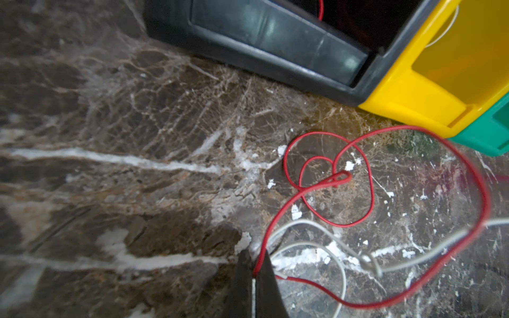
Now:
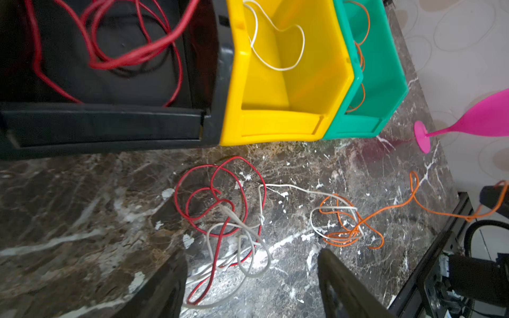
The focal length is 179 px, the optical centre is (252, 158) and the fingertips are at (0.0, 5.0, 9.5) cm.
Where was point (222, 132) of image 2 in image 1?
[376, 87]
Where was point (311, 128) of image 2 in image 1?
[450, 119]
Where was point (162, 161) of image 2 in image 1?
[282, 113]
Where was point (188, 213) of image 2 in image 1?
[300, 181]
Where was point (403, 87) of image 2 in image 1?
out of view
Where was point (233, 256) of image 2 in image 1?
[336, 249]
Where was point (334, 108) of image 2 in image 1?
[490, 101]
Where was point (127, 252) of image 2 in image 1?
[238, 204]
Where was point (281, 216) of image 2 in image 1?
[385, 219]
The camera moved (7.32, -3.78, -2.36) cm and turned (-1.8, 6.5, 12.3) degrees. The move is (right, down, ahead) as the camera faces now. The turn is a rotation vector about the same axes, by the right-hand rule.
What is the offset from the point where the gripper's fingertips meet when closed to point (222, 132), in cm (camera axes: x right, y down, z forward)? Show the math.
Match in image 1: (376, 87)
Lens distortion: small
With the camera's turn undone = (376, 87) rotated by (1.8, -6.5, -12.3) degrees = (333, 64)
Shift in x = 333 − 222 = 111 px
Pixels from centre = 333 − 252 = 81 px
Depth = (focal length × move right − pixels from centre × move ahead) ÷ shift = (179 × 7.32 − 81 × (-2.36)) ÷ 111 = (1310.28 − (-191.16)) ÷ 111 = 1501.44 ÷ 111 = 13.5 cm
Right of the camera = (x − centre x) × depth ÷ focal length = (222 − 252) × 13.5 ÷ 179 = -2.3 cm
Down from the camera = (y − centre y) × depth ÷ focal length = (132 − 158) × 13.5 ÷ 179 = -2.0 cm
Offset = (right, down, depth) − fingertips = (-2.3, -2.0, 13.5) − (0.0, 5.0, 9.5) = (-2.3, -7.0, 4.0) cm
Would closing now pinch that exact spot? no
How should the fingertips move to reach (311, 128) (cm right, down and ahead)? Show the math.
Match in image 1: (450, 119)
Lens distortion: small
With the camera's turn undone = (450, 119) rotated by (1.8, -6.5, -12.3) degrees = (400, 82)
Shift in x = 400 − 311 = 89 px
Pixels from centre = 400 − 252 = 148 px
Depth = (focal length × move right − pixels from centre × move ahead) ÷ shift = (179 × 7.32 − 148 × (-2.36)) ÷ 89 = (1310.28 − (-349.28)) ÷ 89 = 1659.56 ÷ 89 = 18.6 cm
Right of the camera ≈ 6.2 cm
Down from the camera ≈ -2.9 cm
Offset = (right, down, depth) − fingertips = (6.2, -2.9, 18.6) − (0.0, 5.0, 9.5) = (6.2, -7.9, 9.1) cm
Would closing now pinch that exact spot? no
